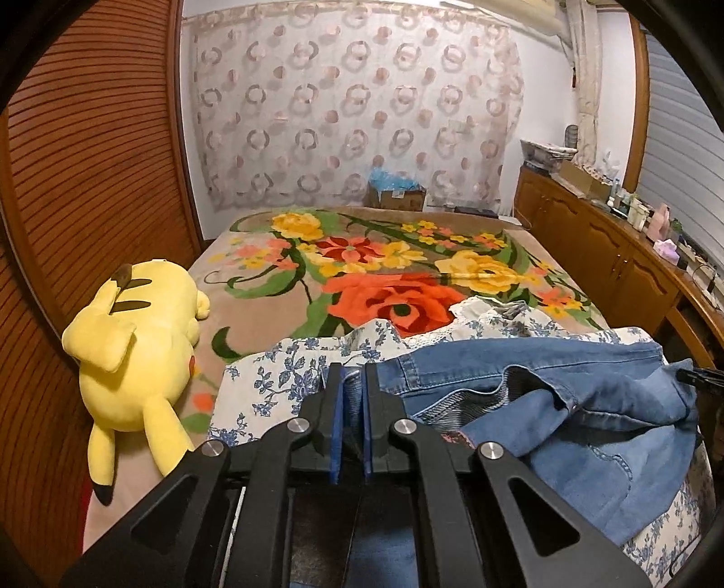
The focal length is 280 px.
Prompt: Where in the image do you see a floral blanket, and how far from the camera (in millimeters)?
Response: (398, 281), 734 millimeters

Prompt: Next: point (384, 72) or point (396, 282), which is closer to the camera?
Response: The nearer one is point (396, 282).

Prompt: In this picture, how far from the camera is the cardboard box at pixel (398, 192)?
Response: 1517 millimeters or so.

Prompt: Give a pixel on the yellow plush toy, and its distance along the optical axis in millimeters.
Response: (136, 344), 337 millimeters

